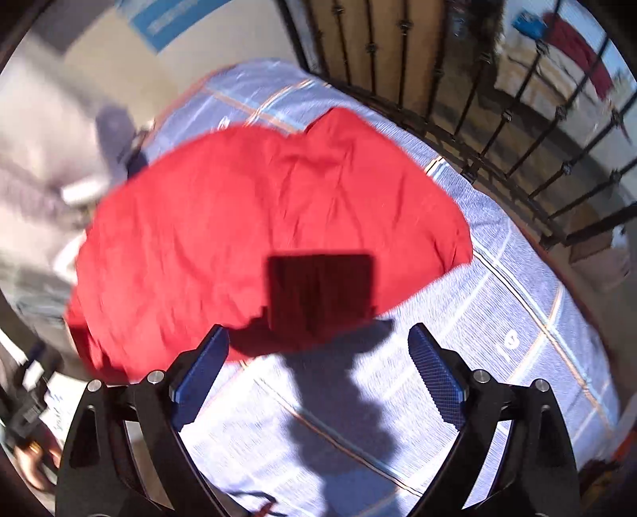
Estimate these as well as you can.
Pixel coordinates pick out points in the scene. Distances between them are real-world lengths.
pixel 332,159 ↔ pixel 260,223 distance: 9.3 cm.
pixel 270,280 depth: 22.9 cm.
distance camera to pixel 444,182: 32.5 cm.
